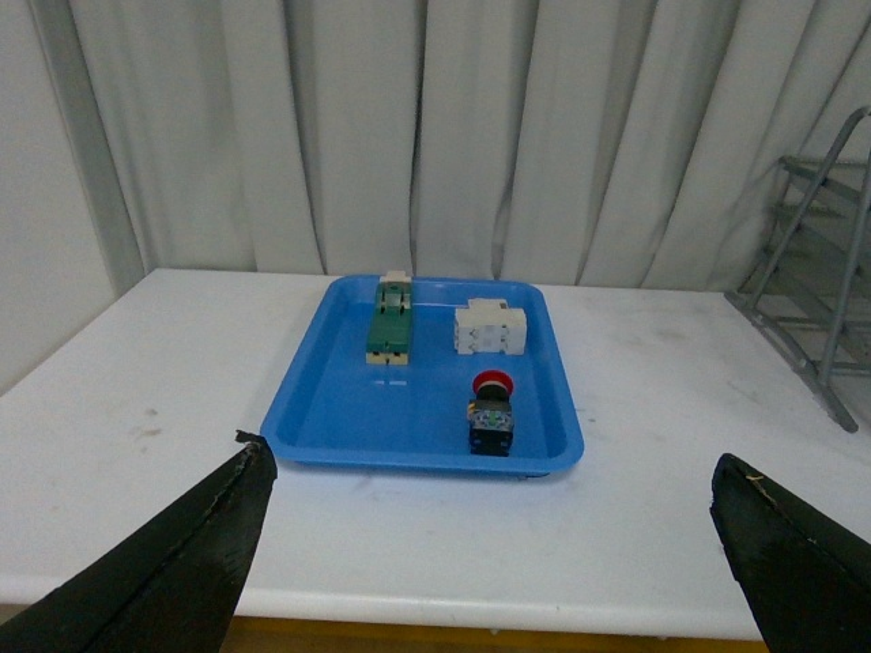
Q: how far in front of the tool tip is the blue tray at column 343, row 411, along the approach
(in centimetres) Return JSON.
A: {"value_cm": 32.9}
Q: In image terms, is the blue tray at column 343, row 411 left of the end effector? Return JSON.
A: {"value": true}
